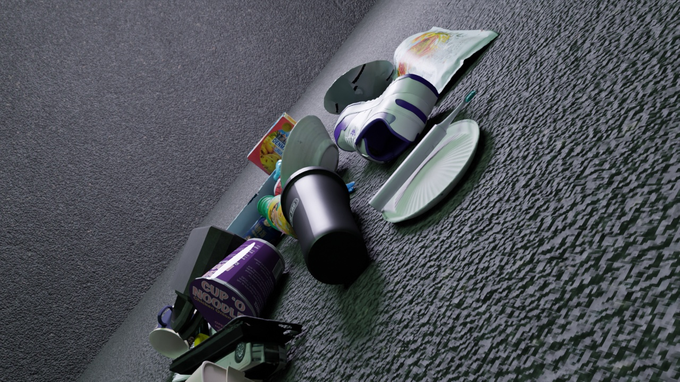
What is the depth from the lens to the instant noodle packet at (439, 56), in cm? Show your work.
Opposite edges: (397, 75), (497, 34)
Physical span parallel to the image plane ≈ 19.3 cm
Span in pixels = √((497 - 397)² + (75 - 34)²) = 108 px
Focal length ≈ 490 px
Depth = focal length × physical span / span in pixels = 490 × 19.3 / 108 = 87.6 cm
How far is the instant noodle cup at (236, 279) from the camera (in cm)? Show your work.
Opposite edges: (202, 316), (282, 256)
Physical span parallel to the image plane ≈ 16.1 cm
Span in pixels = √((282 - 202)² + (316 - 256)²) = 100 px
Depth = focal length × physical span / span in pixels = 490 × 16.1 / 100 = 78.9 cm
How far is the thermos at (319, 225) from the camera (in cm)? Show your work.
Opposite edges: (304, 167), (344, 284)
Physical span parallel to the image plane ≈ 16.8 cm
Span in pixels = √((344 - 304)² + (284 - 167)²) = 124 px
Depth = focal length × physical span / span in pixels = 490 × 16.8 / 124 = 66.4 cm
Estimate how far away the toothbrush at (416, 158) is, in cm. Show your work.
Opposite edges: (473, 90), (374, 208)
Physical span parallel to the image plane ≈ 18.9 cm
Span in pixels = √((473 - 374)² + (208 - 90)²) = 154 px
Depth = focal length × physical span / span in pixels = 490 × 18.9 / 154 = 60.1 cm
